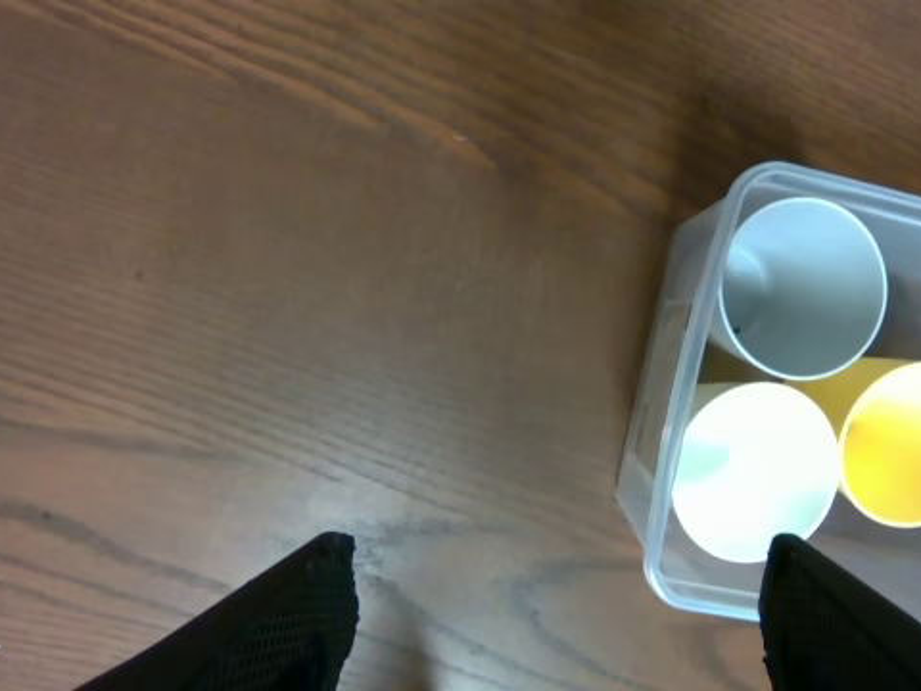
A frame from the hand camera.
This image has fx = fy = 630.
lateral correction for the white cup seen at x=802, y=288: right
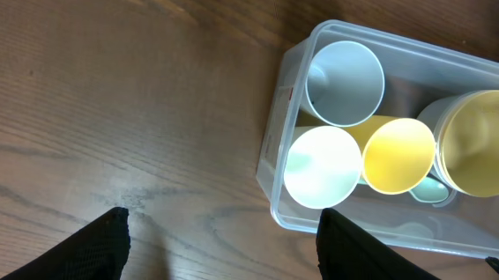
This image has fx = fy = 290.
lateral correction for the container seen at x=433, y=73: right
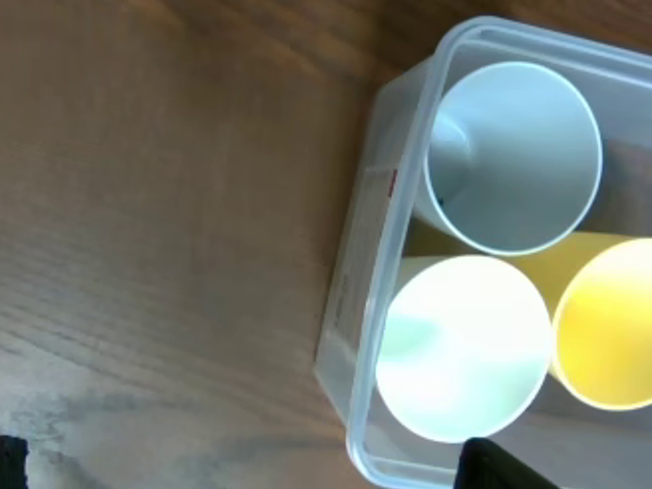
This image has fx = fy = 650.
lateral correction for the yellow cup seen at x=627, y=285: right
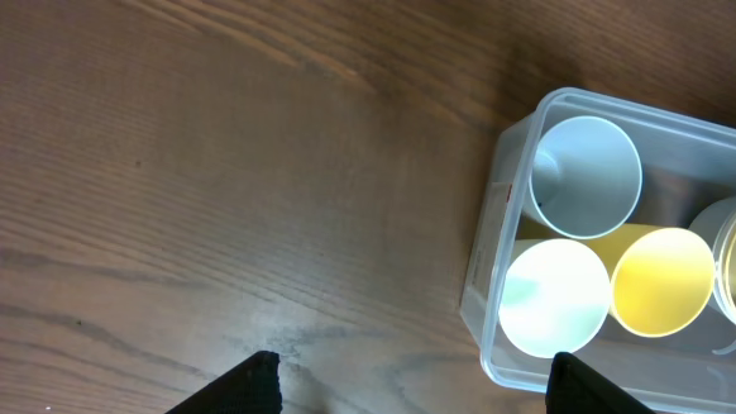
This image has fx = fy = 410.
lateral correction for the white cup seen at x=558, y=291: right
